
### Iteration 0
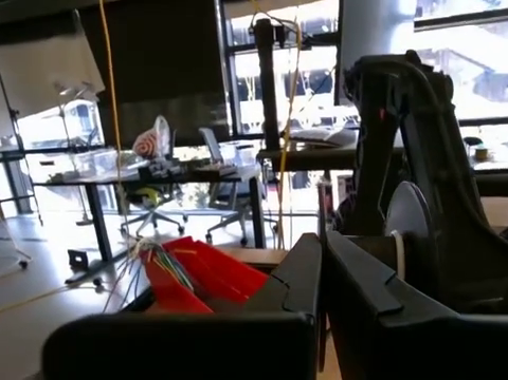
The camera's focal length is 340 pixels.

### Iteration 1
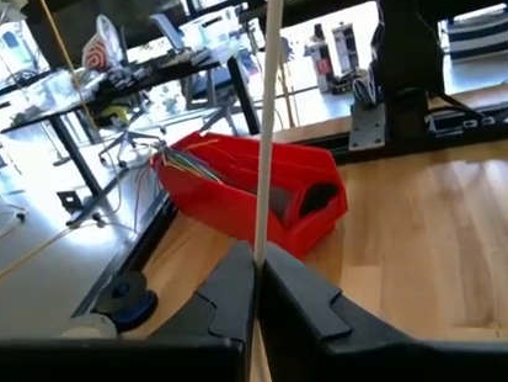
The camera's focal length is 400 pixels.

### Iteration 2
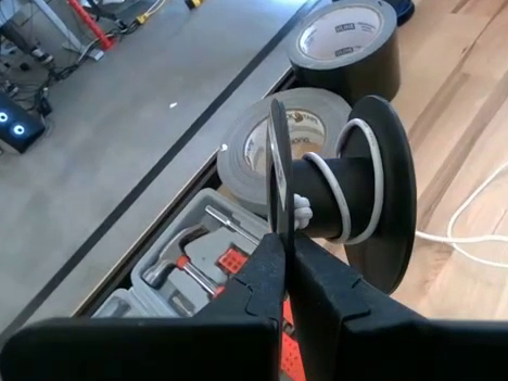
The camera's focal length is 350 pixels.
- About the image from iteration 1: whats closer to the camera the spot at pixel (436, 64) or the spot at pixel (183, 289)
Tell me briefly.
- The spot at pixel (183, 289) is in front.
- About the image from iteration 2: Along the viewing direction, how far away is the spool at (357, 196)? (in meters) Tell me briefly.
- Somewhere near 0.13 m.
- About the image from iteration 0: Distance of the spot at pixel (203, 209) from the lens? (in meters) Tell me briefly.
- Estimated at 3.46 m.
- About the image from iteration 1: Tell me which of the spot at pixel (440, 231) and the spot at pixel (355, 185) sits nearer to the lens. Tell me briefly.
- The spot at pixel (440, 231) is nearer.
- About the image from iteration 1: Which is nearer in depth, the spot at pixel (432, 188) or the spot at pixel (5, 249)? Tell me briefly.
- The spot at pixel (432, 188), it seems.
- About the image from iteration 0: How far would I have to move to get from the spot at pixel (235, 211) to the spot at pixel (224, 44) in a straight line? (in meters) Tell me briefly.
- It comes to 1.53 m.
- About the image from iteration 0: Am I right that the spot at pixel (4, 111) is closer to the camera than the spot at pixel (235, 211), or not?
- no
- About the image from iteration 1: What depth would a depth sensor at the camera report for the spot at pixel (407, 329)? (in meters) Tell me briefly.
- Depth: 0.31 m.
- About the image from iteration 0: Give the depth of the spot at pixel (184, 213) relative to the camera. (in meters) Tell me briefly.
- Looks like 3.53 m.
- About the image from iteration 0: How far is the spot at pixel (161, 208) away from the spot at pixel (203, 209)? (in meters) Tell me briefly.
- About 0.52 m.
